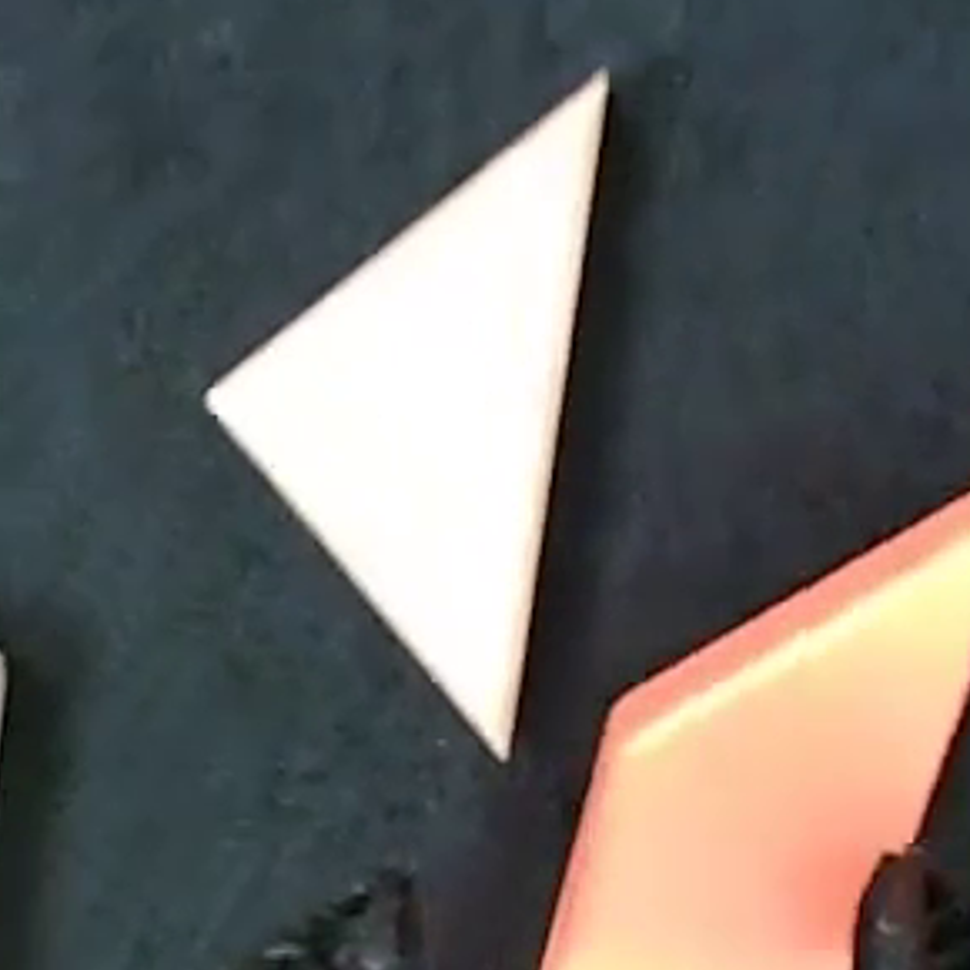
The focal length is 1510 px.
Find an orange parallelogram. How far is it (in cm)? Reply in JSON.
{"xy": [774, 760], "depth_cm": 12.2}
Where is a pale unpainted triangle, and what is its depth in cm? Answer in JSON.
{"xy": [399, 409], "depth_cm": 11.1}
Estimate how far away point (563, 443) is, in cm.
12.0
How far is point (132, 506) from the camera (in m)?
0.122
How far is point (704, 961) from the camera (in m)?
0.129
